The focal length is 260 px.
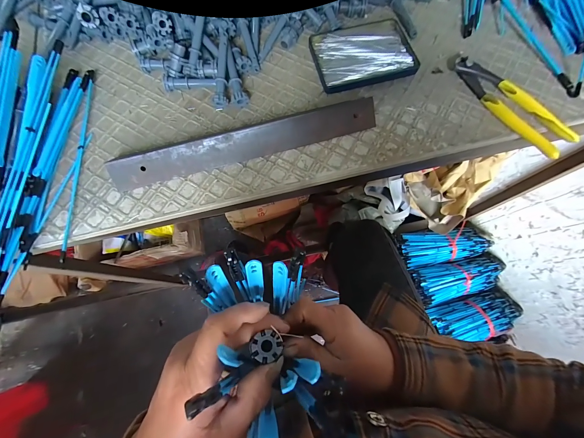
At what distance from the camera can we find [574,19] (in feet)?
1.081

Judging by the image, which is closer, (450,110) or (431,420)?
(431,420)

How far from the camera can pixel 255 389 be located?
174mm

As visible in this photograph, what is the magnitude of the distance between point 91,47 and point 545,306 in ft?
3.914

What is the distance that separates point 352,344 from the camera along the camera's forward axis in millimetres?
222

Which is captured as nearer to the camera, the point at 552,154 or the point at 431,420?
the point at 431,420

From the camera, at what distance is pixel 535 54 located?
34.6cm

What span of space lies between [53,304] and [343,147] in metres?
1.187

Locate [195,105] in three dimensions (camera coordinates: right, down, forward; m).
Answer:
(-0.127, -0.150, 0.339)

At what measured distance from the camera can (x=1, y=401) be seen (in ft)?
2.685

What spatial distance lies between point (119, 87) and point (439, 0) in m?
0.479

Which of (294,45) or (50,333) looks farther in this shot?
(50,333)

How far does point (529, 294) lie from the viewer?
0.779 m

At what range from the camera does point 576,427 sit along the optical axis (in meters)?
0.198

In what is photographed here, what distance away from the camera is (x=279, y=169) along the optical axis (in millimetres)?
308

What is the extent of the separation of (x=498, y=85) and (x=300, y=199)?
0.712 metres

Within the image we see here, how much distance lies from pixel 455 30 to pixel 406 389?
1.507 ft

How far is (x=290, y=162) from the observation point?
0.311 metres

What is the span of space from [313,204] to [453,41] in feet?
2.153

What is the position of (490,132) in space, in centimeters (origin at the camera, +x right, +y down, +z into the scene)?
(24.4, -10.6, 31.5)

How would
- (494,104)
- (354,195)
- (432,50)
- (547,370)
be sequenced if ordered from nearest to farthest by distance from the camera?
(547,370) < (494,104) < (432,50) < (354,195)

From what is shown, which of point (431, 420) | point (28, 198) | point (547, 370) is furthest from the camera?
point (28, 198)

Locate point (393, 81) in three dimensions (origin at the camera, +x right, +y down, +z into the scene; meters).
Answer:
(0.136, -0.184, 0.343)
